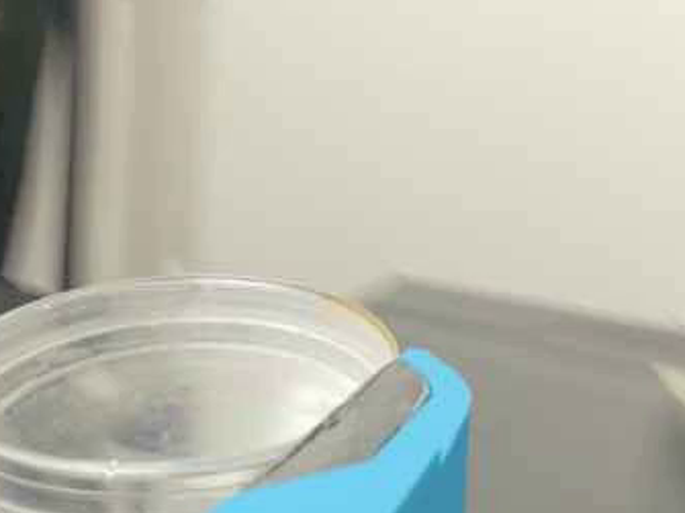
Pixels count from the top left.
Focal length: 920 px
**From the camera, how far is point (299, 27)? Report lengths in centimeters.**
roughly 110.5 centimeters

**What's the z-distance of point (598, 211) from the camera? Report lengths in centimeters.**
roughly 102.0 centimeters

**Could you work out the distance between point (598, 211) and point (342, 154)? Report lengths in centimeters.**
roughly 30.8 centimeters

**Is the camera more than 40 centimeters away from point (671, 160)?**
yes

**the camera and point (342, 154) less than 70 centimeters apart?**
no

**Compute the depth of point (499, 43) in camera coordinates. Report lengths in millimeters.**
roughly 1034 millimeters

